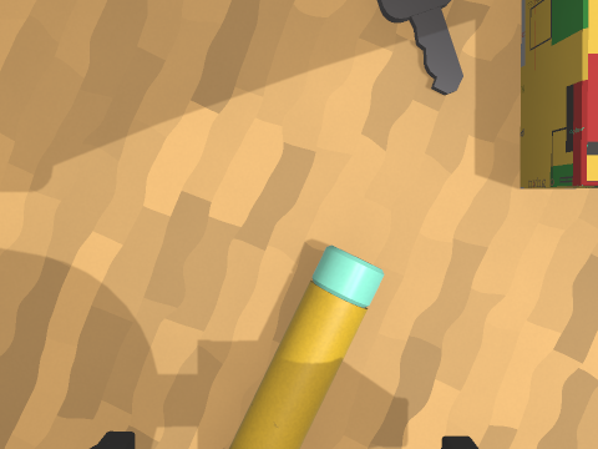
Estimate depth: the key at (429, 39). [mm] Answer: 145
What's the camera depth reading for the marker at (309, 353)? [mm] Answer: 132
What is the distance between the camera and point (173, 202)? [mm] Answer: 145
distance camera point (176, 172)
[mm] Answer: 144
What's the distance from my viewpoint to point (194, 324)? [mm] Answer: 146
Estimate depth: point (99, 357). [mm] Answer: 145
camera to point (101, 14) distance pls
[mm] Answer: 142
